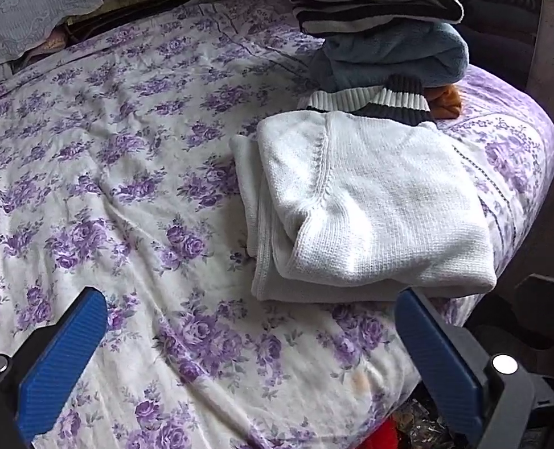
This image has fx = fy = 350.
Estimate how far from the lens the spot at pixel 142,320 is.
Maybe 9.6in.

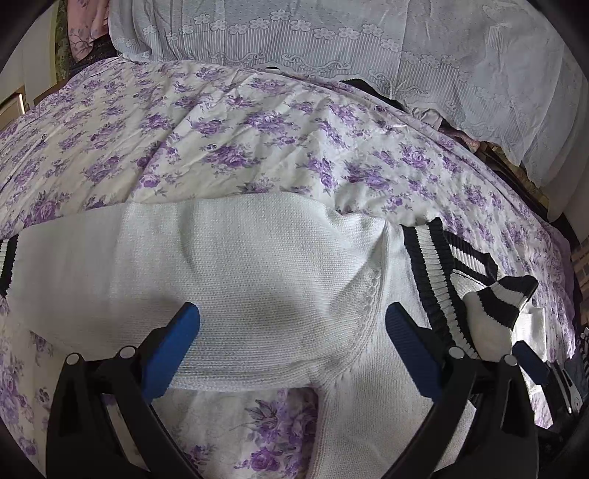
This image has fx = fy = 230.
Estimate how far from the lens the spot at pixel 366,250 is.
Maybe 7.4in.

